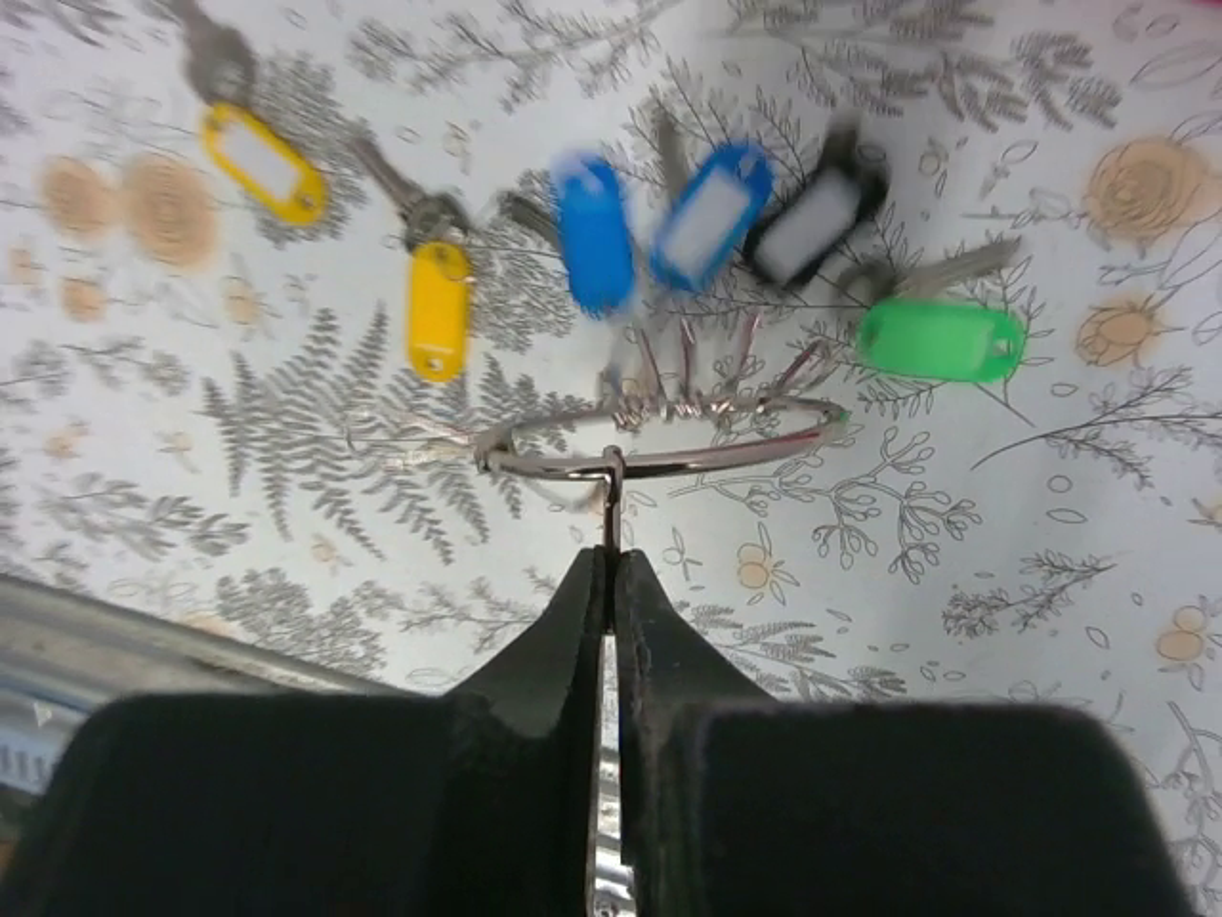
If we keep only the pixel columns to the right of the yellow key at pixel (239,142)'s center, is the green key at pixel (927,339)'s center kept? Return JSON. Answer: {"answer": "yes"}
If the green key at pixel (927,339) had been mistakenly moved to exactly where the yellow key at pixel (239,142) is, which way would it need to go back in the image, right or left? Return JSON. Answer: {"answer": "right"}
